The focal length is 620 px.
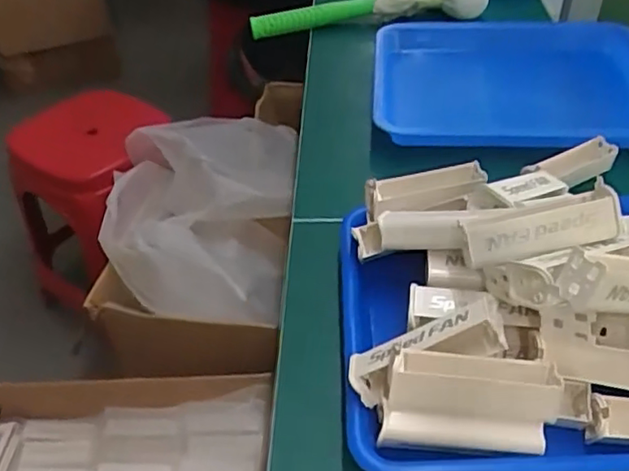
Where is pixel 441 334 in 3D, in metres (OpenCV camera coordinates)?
(0.080, 0.063, 0.388)

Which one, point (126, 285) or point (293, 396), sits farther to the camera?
point (126, 285)

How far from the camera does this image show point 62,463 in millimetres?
824

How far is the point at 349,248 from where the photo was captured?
0.526 metres

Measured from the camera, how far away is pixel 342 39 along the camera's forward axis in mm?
943

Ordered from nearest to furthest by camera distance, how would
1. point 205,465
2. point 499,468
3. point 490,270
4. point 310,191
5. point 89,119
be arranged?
point 499,468
point 490,270
point 205,465
point 310,191
point 89,119

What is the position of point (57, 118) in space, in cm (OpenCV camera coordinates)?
(-55.7, -25.5, 134.4)

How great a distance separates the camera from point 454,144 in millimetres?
653

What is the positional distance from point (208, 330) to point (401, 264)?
1.512ft

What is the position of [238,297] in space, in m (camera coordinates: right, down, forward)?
(-0.110, 0.090, 0.895)

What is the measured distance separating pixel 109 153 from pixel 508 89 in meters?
0.750

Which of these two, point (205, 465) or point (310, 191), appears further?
point (310, 191)

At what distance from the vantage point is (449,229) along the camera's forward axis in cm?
43.5

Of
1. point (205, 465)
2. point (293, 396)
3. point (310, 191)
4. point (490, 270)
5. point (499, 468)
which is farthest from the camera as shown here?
point (310, 191)

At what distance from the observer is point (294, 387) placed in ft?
1.544

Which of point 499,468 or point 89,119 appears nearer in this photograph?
point 499,468

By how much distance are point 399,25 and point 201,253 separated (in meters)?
0.429

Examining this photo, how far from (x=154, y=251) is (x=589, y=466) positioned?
0.710 meters

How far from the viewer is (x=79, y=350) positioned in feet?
3.390

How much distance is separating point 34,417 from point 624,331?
2.489 ft

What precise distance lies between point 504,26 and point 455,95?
110mm

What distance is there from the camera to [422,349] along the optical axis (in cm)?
38.5

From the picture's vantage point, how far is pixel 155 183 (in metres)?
1.155
